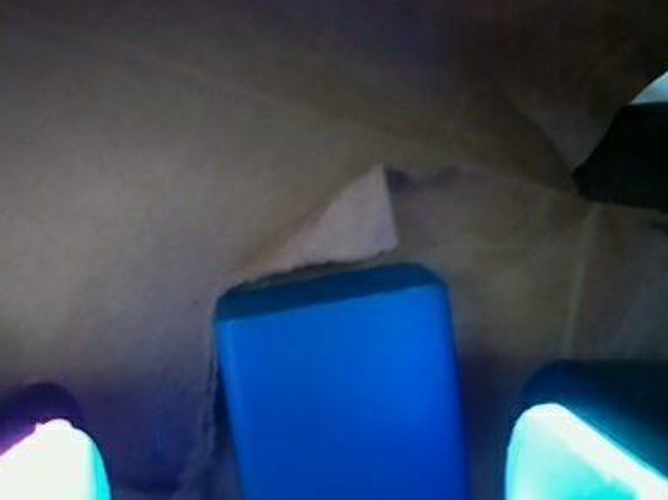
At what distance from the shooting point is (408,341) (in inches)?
3.17

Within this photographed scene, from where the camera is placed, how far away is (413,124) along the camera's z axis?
0.347 ft

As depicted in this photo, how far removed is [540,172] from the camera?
0.11 metres

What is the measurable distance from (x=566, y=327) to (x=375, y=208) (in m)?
0.05

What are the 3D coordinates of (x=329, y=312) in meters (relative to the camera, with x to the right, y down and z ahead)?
(-0.001, 0.008, 0.077)

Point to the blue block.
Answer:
[351,442]

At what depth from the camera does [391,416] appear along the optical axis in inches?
3.17

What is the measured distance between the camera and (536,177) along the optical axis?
0.367 ft

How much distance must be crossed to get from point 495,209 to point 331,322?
0.05 m

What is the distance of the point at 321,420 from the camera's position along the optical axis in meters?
0.08

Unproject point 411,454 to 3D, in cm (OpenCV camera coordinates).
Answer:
(1.1, 2.9, 8.2)

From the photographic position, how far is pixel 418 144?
0.11m

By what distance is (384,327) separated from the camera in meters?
0.08
